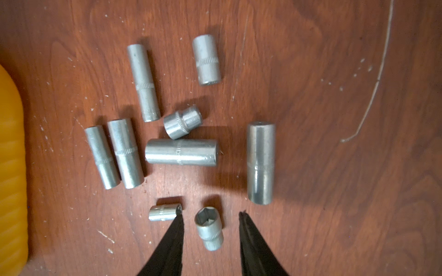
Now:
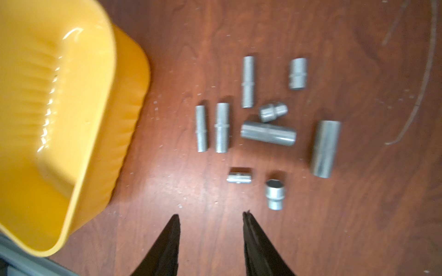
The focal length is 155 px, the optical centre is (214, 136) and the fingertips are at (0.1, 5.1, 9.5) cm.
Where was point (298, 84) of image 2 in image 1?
[209, 77]
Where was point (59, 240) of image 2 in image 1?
out of view
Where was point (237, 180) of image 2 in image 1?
[161, 217]
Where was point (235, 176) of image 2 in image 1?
[158, 211]
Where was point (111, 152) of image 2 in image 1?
out of view
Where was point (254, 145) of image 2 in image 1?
[176, 168]
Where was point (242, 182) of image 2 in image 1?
[167, 219]
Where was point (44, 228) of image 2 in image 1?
out of view
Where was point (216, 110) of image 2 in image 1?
[111, 132]
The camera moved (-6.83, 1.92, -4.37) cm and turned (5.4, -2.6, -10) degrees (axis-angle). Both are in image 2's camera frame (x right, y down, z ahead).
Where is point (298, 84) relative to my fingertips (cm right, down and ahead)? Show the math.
Same point in image 1: (209, 77)
Lens distortion: small
With the camera's turn undone = (209, 77) rotated by (-5.4, 2.6, 10) degrees = (225, 94)
Parallax in x = 225 - 298 = -73 px
Pixels from centre = 225 - 214 = 11 px
Depth = (focal length * move right - pixels from centre * move ahead) / parallax = (155 * (-6.83) - 11 * (-4.37)) / (-73) = (-1058.65 - (-48.07)) / (-73) = -1010.58 / (-73) = 13.8 cm
Right of the camera ~ 7.5 cm
Down from the camera ~ -4.3 cm
Offset = (right, down, depth) - fingertips = (7.5, -4.3, 13.8) - (0.1, 5.1, 9.5) = (7.4, -9.4, 4.3) cm
Between the fingers? no
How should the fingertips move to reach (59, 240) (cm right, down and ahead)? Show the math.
Same point in image 1: out of view, so can't triangulate
Estimated depth ~ 14.6 cm
Right of the camera ~ -14.7 cm
Down from the camera ~ 9.3 cm
Offset = (right, down, depth) - fingertips = (-14.7, 9.3, 14.6) - (0.1, 5.1, 9.5) = (-14.8, 4.2, 5.1) cm
Between the fingers? no
